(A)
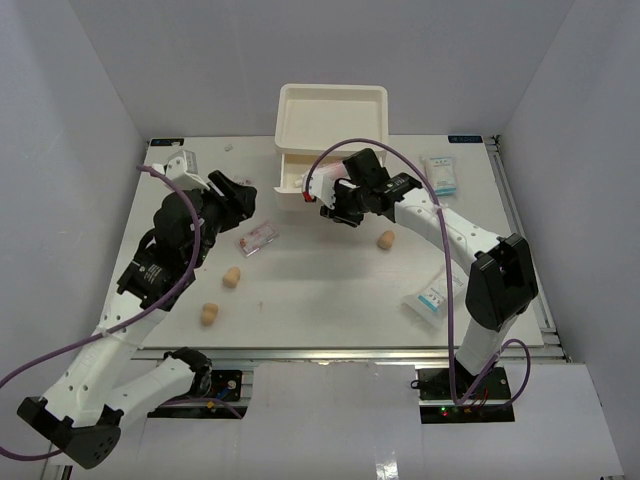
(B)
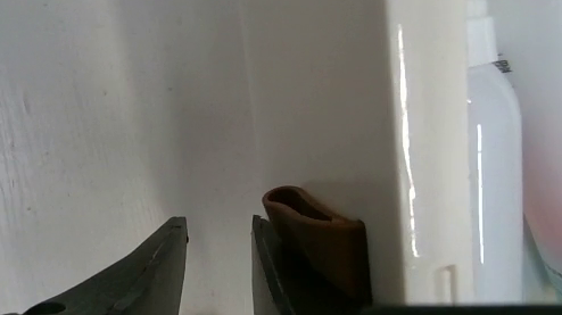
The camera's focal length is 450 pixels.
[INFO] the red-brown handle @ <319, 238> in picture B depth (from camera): 95mm
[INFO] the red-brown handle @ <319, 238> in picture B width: 13mm
